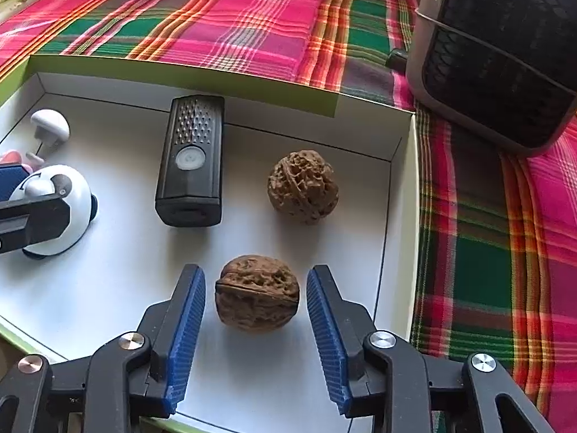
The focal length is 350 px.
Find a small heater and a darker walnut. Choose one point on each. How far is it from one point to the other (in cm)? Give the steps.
Small heater: pixel (512, 27), depth ≈ 12.7 cm
Darker walnut: pixel (256, 291), depth ≈ 10.9 cm
Offset across the image ≈ 17.8 cm
Depth offset = 12.7 − 10.9 = 1.8 cm
Total distance = √(offset across the image² + depth offset²) = √(17.8² + 1.8²) = 17.9 cm
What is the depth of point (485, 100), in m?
0.16
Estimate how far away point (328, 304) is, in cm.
9.4
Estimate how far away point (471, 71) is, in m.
0.16
